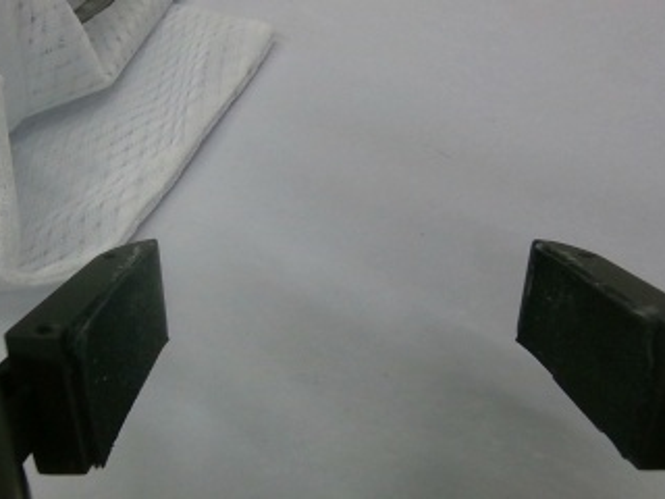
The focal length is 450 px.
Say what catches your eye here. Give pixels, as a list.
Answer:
- mesh bag [32, 134]

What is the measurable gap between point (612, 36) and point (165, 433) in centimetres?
21.7

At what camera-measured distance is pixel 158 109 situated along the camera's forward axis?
17.3 cm

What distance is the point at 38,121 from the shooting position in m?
0.17

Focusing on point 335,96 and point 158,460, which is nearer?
point 158,460

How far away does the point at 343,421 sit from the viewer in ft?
0.38

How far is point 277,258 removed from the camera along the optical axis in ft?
0.46

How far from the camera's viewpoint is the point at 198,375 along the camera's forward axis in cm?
12.4

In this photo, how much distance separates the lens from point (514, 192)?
14.9 centimetres

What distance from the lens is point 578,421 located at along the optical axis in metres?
0.11

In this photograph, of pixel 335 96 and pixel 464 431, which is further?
pixel 335 96

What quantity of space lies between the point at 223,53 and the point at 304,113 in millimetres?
49

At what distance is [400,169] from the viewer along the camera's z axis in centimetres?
15.6

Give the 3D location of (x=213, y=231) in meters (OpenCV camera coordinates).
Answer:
(-0.039, -0.006, 0.148)

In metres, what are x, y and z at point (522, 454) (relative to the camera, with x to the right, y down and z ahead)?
(0.046, 0.049, 0.110)

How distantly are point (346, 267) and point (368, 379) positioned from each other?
34 mm

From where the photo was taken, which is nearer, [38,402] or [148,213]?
[38,402]
